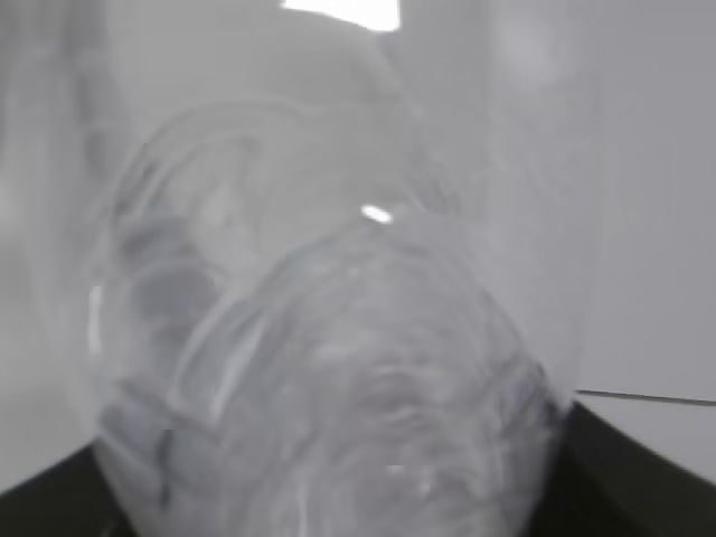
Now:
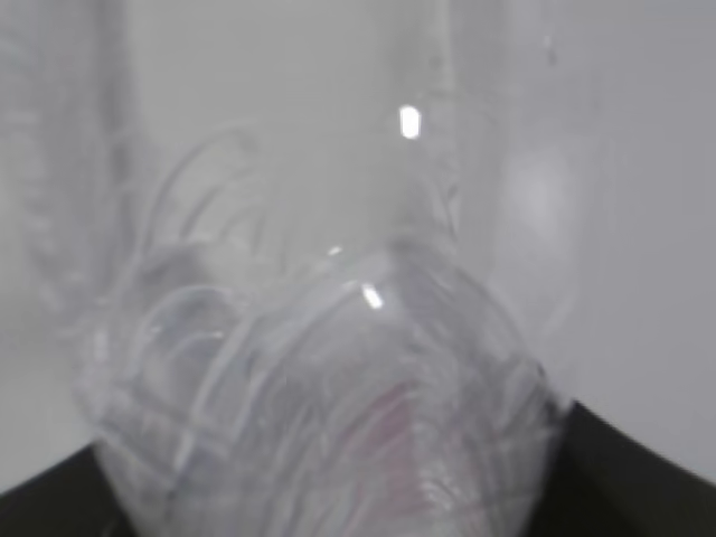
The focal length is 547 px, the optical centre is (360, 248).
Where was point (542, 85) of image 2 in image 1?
[551, 55]
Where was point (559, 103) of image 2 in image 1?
[575, 65]
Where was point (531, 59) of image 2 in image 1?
[532, 36]
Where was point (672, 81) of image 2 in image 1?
[682, 0]
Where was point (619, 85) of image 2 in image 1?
[629, 25]
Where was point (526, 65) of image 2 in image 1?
[528, 43]
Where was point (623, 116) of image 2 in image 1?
[646, 53]
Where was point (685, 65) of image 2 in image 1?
out of view
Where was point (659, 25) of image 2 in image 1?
out of view
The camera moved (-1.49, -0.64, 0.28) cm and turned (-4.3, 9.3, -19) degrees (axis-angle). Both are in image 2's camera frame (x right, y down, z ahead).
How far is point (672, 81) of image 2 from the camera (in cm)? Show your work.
In image 1: (682, 0)
Lens distortion: small
Corrected for the turn = (682, 0) rotated by (4.3, -9.3, 19) degrees = (644, 73)
Disparity in x = 644 - 672 = -28 px
Pixels from centre = 644 - 360 = 284 px
Depth = (focal length × move right - pixels from centre × move ahead) / disparity = (547 × (-1.49) - 284 × 0.28) / (-28) = (-815.03 - 79.52) / (-28) = -894.55 / (-28) = 31.9 cm
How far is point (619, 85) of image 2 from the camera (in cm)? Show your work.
In image 1: (629, 25)
Lens distortion: small
Corrected for the turn = (629, 25) rotated by (4.3, -9.3, 19) degrees = (593, 77)
Disparity in x = 593 - 619 = -26 px
Pixels from centre = 593 - 360 = 233 px
Depth = (focal length × move right - pixels from centre × move ahead) / disparity = (547 × (-1.49) - 233 × 0.28) / (-26) = (-815.03 - 65.24) / (-26) = -880.27 / (-26) = 33.9 cm
